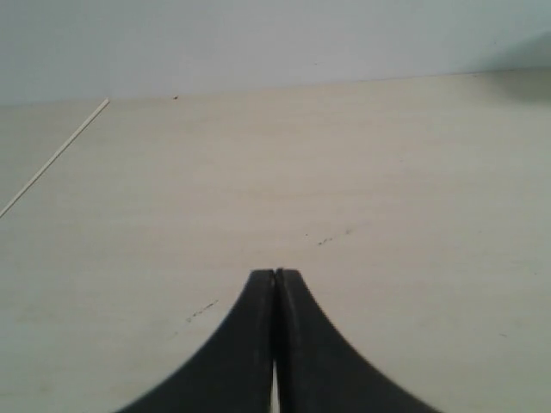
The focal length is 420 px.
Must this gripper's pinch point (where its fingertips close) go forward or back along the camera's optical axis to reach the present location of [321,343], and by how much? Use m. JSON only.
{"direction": "back", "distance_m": 0.040}

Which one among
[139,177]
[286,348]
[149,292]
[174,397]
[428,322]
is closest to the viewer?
[174,397]

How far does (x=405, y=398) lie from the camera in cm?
6.2

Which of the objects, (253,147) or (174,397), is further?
(253,147)

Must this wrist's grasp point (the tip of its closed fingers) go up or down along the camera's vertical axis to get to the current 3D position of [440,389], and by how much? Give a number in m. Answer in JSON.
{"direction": "down", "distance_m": 0.092}

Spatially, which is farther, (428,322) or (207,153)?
(207,153)

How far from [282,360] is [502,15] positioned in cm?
64.9

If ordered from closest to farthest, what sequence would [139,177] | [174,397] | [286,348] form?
[174,397]
[286,348]
[139,177]

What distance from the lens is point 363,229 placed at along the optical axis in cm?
38.9

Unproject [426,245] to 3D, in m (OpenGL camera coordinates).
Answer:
(0.130, -0.050, -0.362)

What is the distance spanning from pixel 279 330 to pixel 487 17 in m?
0.635

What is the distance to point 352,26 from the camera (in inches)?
24.09

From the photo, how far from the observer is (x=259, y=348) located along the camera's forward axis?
0.254 feet

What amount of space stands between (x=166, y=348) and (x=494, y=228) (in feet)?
0.943

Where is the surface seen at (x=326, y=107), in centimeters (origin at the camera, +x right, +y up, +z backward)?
(7.5, 11.3, -60.2)

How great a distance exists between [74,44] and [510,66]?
65.5cm

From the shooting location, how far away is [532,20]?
1.935 ft

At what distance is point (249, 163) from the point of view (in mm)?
506

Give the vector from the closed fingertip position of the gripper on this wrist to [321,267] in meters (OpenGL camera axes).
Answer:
(0.038, -0.035, -0.237)

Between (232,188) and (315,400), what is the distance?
1.348ft

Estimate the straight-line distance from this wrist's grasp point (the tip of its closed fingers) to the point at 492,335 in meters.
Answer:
0.233

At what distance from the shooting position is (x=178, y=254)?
0.390m

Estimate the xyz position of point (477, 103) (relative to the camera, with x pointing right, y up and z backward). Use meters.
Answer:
(0.266, 0.110, -0.560)

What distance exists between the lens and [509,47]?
61.5 cm

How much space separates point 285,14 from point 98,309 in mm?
462

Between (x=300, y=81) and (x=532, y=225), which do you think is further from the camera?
(x=300, y=81)

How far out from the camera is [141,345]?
0.315 meters
